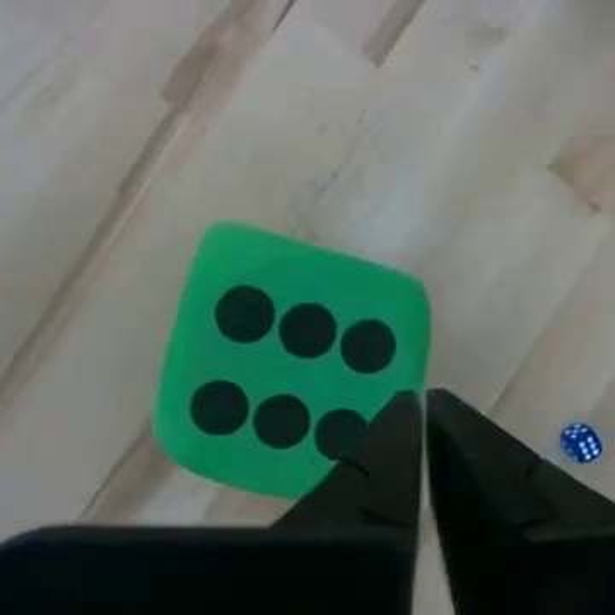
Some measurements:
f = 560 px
**Splitting the picture with one vertical line so the tiny blue die @ x=579, y=438 and the green die @ x=298, y=347 land on different sides, which side gets the green die @ x=298, y=347: left or right?
[A] left
[B] right**
A

**After a horizontal mirror of the image, is the tiny blue die @ x=579, y=438 found to the right or left of the green die @ x=298, y=347?
[A] right
[B] left**
B

**If they were matching objects, which would take up fewer pixels in this wrist-camera shot, the green die @ x=298, y=347 or the tiny blue die @ x=579, y=438?
[A] the tiny blue die
[B] the green die**
A

